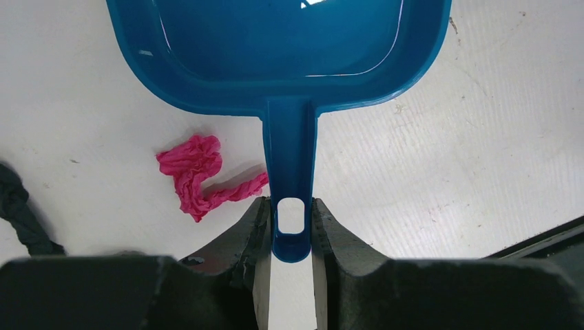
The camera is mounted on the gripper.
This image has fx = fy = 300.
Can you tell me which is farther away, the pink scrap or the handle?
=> the pink scrap
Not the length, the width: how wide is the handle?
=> approx. 17mm
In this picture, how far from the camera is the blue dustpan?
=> approx. 123mm
